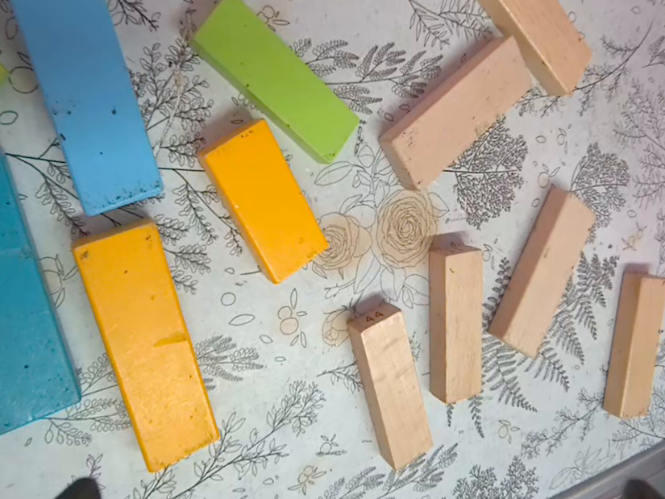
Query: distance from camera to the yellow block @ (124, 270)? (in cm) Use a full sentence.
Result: The camera sees the yellow block @ (124, 270) at a depth of 20.0 cm.
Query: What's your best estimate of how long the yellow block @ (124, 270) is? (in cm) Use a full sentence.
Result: From one end to the other, the yellow block @ (124, 270) is roughly 8.9 cm.
